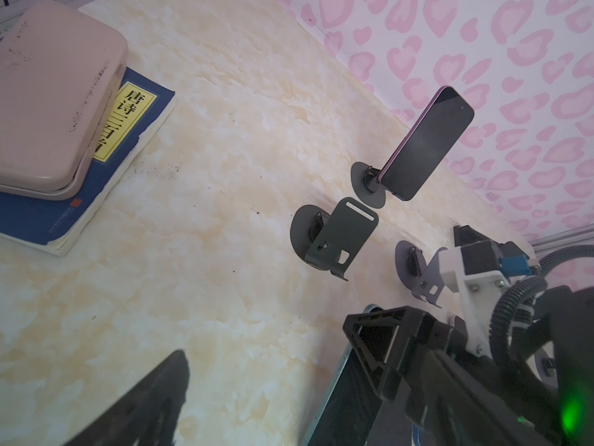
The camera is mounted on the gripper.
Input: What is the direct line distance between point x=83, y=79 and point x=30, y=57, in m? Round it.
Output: 0.03
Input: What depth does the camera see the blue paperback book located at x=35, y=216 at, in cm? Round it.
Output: 19
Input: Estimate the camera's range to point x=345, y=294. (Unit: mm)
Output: 324
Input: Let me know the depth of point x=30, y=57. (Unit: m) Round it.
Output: 0.20
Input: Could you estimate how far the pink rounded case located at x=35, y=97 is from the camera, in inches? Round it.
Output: 7
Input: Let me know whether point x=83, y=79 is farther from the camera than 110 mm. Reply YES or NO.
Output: YES
